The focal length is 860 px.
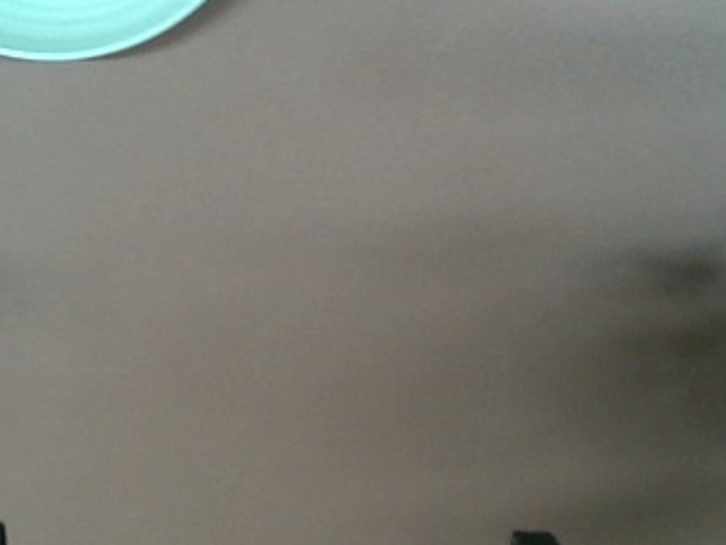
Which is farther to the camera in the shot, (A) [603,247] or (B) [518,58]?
(A) [603,247]

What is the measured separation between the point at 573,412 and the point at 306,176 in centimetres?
19.6

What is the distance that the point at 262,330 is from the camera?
43.9 centimetres

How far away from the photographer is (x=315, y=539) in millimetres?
484

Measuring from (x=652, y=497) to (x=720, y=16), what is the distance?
265 mm

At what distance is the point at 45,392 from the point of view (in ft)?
1.434

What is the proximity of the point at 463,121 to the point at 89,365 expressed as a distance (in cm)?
22.6

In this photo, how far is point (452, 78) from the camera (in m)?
0.407

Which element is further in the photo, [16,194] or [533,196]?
[533,196]

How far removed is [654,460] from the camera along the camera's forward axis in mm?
489

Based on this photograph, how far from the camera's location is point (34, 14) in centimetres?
36.6

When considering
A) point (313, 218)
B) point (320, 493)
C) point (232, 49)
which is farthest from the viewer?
point (320, 493)

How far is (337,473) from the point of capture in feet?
1.546

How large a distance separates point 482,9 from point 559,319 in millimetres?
165

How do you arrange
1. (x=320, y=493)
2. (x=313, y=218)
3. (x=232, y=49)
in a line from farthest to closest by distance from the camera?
(x=320, y=493), (x=313, y=218), (x=232, y=49)

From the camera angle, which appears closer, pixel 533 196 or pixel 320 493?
pixel 533 196

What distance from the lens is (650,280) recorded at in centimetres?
45.3

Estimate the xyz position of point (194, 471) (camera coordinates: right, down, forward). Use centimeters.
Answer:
(-9.2, 10.8, 46.1)

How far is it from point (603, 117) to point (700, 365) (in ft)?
0.495

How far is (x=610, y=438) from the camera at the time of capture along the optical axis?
481 mm

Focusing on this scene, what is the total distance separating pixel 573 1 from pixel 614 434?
0.234 m

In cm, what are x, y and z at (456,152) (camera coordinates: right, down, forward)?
(4.5, -5.9, 41.9)

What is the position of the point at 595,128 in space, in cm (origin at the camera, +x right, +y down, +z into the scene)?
(11.3, -7.1, 42.3)
